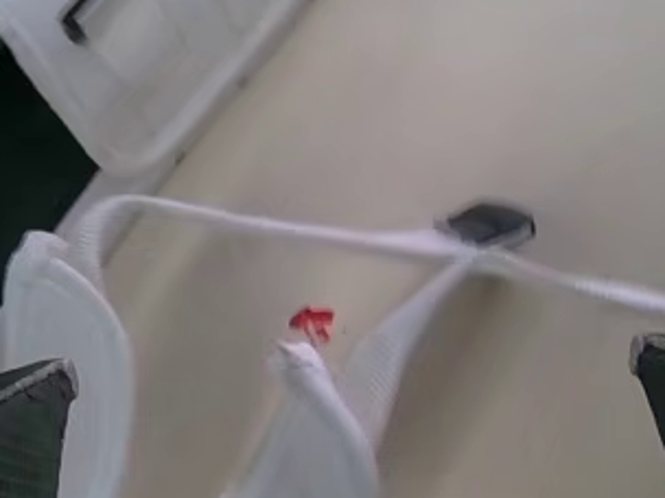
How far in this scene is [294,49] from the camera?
269mm

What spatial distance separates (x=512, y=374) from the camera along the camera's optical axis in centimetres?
18.5

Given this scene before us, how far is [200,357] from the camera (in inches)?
8.85

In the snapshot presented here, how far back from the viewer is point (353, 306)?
0.692 feet

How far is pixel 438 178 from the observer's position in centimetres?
22.1

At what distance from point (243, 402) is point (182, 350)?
2.8 centimetres

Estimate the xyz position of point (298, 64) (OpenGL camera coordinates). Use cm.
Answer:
(-1.1, 5.6, -26.5)

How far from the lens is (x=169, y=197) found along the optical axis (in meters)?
0.260

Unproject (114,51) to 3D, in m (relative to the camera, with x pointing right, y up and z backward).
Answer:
(-0.065, 0.058, -0.255)

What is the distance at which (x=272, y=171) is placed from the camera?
0.815 ft

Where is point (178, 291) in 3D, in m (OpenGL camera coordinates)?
(-0.044, -0.013, -0.240)

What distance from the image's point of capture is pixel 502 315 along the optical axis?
0.193 metres

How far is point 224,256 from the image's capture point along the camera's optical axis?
24.0 centimetres
